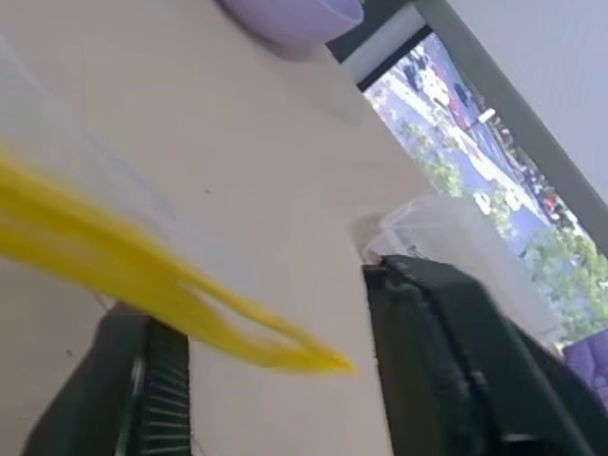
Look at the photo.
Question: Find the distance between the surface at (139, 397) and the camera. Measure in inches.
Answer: 2.5 inches.

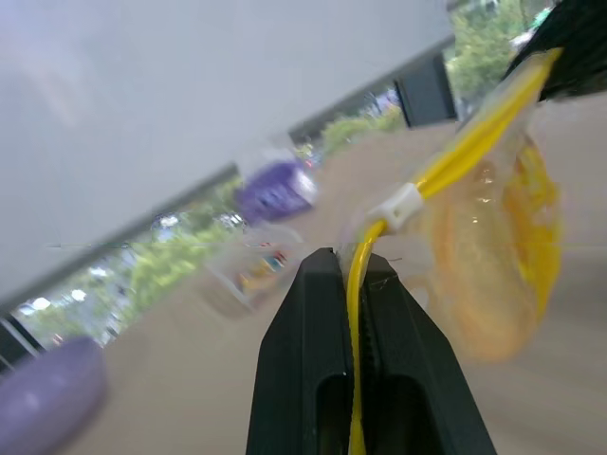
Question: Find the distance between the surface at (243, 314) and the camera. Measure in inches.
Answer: 15.5 inches.

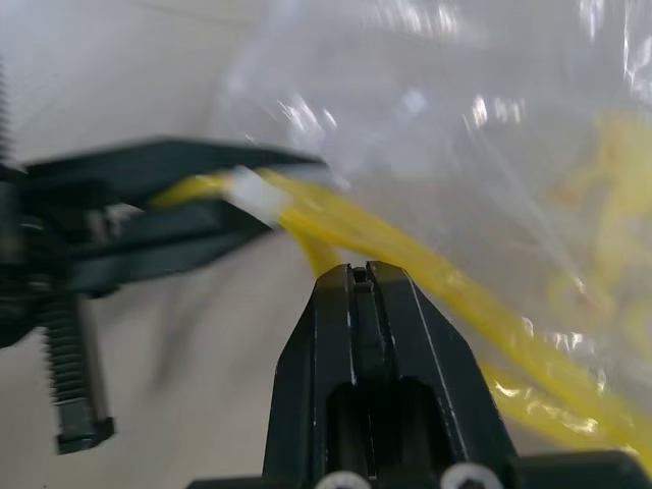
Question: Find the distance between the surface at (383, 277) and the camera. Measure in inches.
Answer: 3.1 inches.

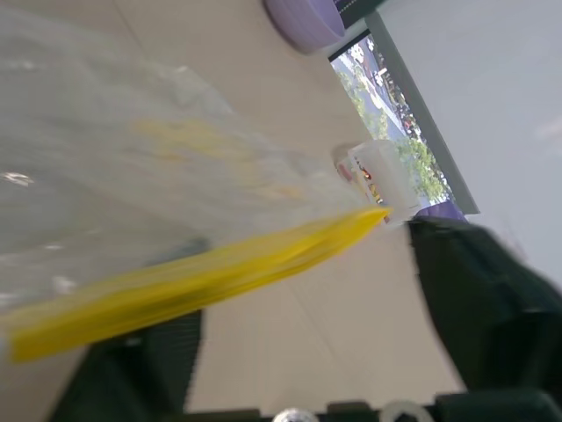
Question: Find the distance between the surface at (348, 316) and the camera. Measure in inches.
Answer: 10.8 inches.

